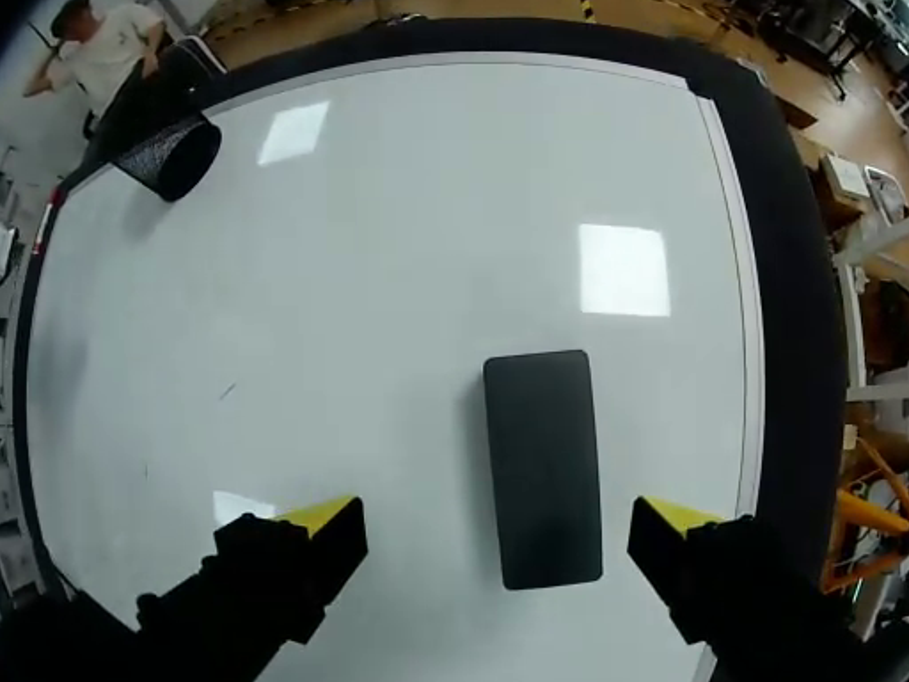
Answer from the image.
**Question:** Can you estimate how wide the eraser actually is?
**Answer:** Best guess: 0.045 m.

